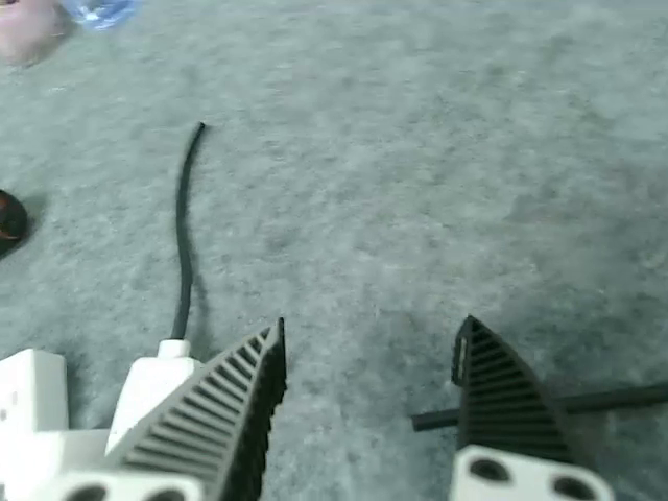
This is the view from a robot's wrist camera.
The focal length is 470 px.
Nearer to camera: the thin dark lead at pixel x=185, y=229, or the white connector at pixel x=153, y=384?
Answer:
The white connector
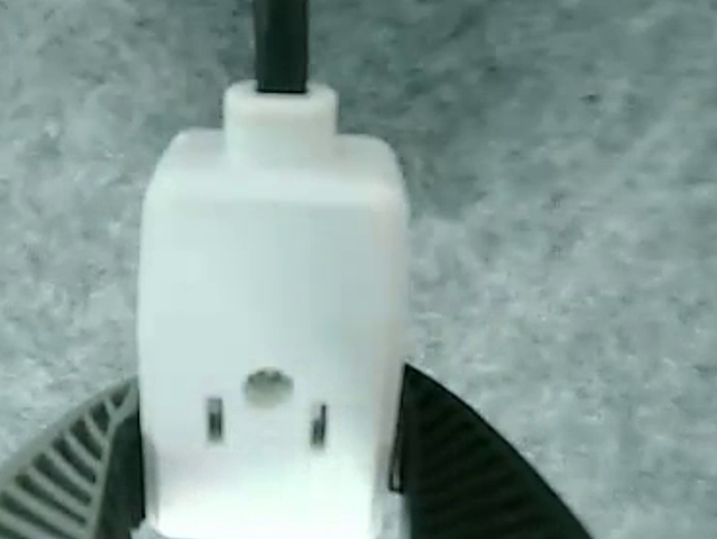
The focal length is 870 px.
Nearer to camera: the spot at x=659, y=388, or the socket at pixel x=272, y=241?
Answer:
The socket at pixel x=272, y=241
